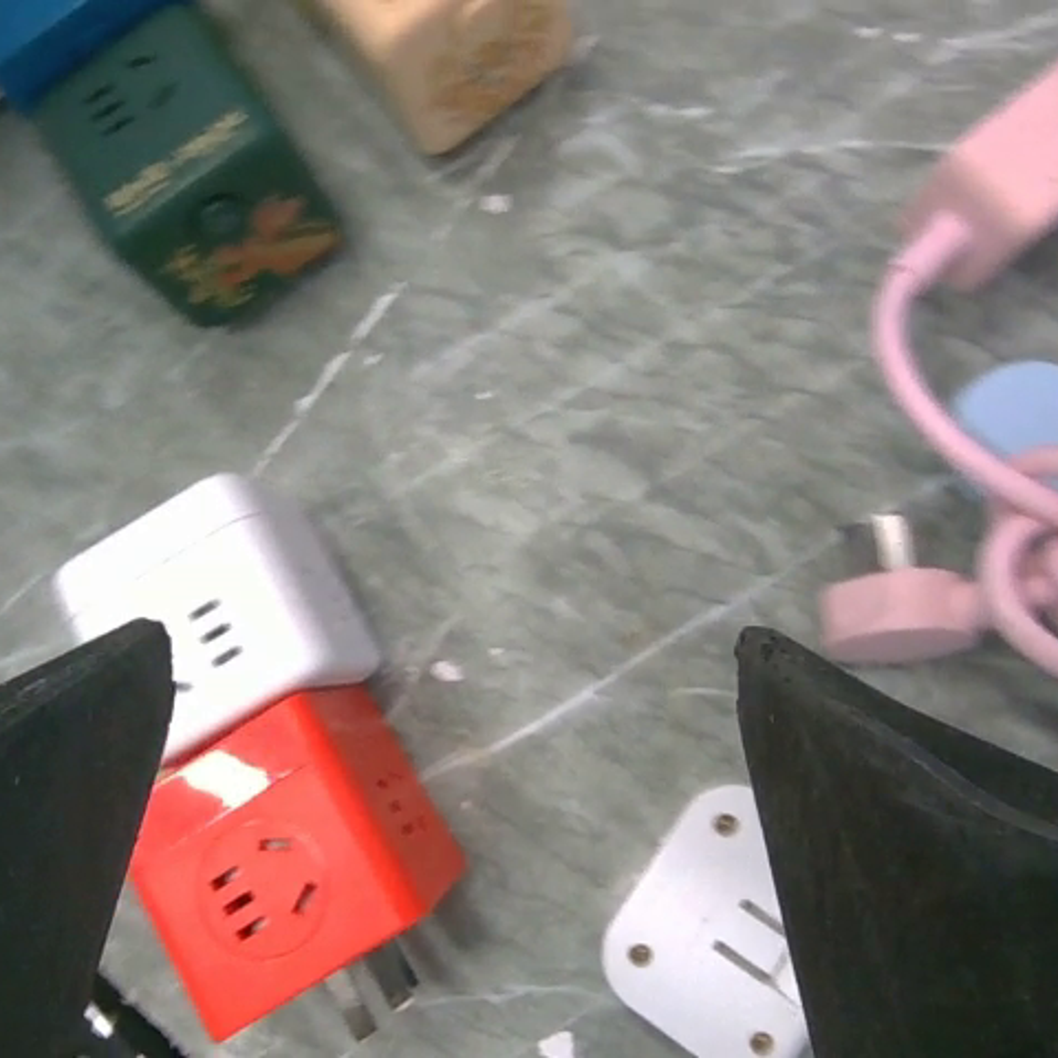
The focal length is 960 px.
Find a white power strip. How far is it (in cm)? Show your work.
Pixel: (219, 567)
Endpoints: (154, 510), (267, 707)
Apparent size = √((267 - 154)² + (707 - 510)²) = 227 px
Actual size ≈ 5.6 cm
Depth = focal length · actual size / apparent size = 960 · 5.6 / 227 = 23.7 cm
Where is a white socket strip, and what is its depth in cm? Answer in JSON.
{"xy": [699, 968], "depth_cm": 24.2}
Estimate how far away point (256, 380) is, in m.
0.298
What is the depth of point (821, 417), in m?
0.272
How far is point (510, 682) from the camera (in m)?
0.275
